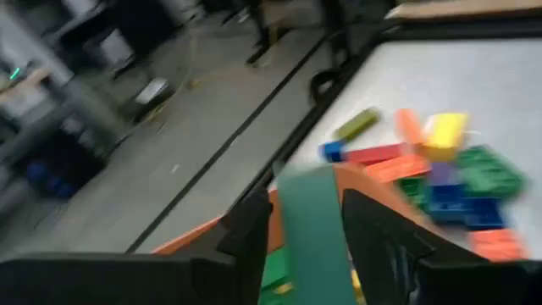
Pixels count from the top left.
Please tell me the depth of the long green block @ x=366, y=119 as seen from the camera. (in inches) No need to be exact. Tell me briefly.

In this image, the depth of the long green block @ x=366, y=119 is roughly 17 inches.

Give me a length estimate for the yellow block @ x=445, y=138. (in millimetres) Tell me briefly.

End to end, the yellow block @ x=445, y=138 spans about 69 millimetres.

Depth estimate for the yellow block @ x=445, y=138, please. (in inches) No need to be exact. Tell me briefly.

Measured from the camera, the yellow block @ x=445, y=138 is 13 inches away.

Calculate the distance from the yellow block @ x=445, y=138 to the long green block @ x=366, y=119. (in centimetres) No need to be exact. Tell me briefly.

Going straight from the yellow block @ x=445, y=138 to the long green block @ x=366, y=119 covers 12 centimetres.

